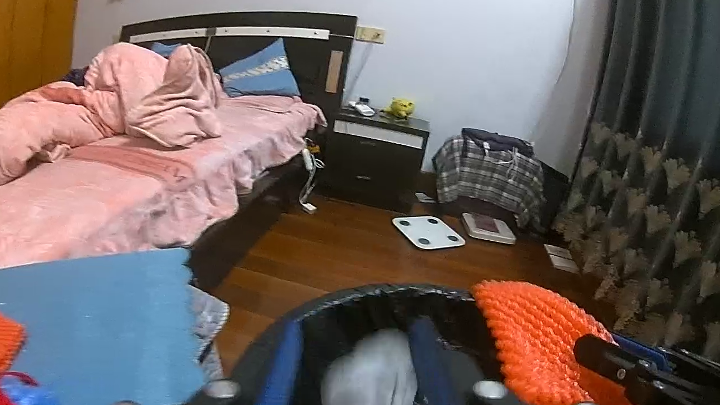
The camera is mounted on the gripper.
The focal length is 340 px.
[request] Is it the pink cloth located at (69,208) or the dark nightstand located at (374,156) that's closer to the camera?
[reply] the pink cloth
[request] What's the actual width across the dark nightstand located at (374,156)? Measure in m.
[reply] about 0.499 m
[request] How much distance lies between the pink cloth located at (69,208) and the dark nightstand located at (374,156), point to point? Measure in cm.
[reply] about 141.6 cm
